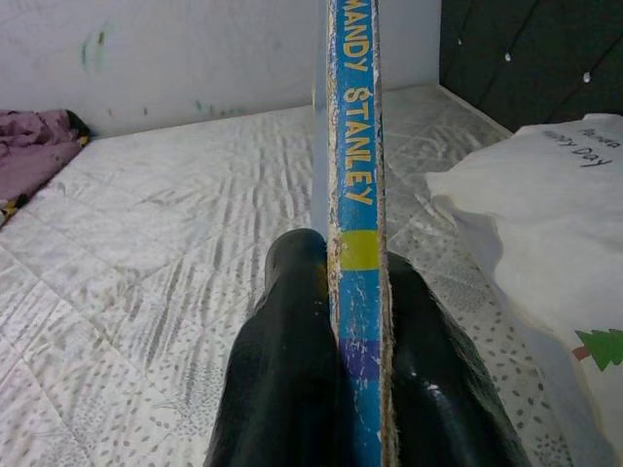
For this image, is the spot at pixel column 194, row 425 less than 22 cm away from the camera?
no

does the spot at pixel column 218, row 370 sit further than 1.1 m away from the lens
no

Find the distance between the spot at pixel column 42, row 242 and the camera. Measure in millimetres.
845 mm

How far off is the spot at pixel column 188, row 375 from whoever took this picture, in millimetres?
512 mm

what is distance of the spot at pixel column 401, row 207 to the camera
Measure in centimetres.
77.0 cm

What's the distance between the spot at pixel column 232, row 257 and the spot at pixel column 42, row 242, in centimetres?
45.9 cm

